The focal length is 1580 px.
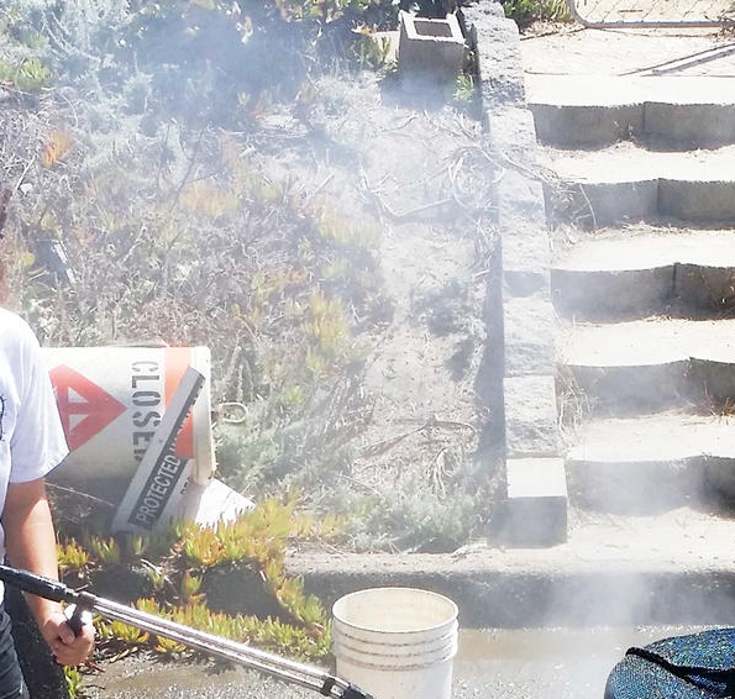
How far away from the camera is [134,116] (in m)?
8.70

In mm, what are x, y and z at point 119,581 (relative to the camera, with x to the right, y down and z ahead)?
(-895, 834, 5662)

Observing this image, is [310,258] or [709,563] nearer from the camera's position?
[709,563]

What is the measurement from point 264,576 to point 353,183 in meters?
3.14

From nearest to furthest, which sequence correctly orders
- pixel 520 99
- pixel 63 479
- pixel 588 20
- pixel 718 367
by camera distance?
pixel 63 479, pixel 718 367, pixel 520 99, pixel 588 20

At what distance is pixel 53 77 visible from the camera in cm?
876

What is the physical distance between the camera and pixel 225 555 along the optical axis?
5.66m

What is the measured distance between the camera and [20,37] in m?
9.07

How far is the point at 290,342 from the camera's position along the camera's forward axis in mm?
7073

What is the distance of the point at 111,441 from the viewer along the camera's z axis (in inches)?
225

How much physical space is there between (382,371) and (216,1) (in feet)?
10.0

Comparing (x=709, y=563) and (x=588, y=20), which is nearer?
(x=709, y=563)

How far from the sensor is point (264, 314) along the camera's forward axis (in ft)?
23.6

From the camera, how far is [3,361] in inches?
127

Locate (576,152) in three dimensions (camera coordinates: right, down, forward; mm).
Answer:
(1128, -1059, 8670)

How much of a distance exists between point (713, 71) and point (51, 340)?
15.5ft

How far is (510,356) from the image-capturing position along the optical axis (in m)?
6.93

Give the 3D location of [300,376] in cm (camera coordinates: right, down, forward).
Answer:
(-29, 12, 693)

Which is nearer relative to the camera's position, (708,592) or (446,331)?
(708,592)

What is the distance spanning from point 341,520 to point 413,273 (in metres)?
1.94

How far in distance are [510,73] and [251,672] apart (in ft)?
14.8

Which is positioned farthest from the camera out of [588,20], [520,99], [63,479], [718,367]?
[588,20]

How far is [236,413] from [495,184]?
2163 millimetres
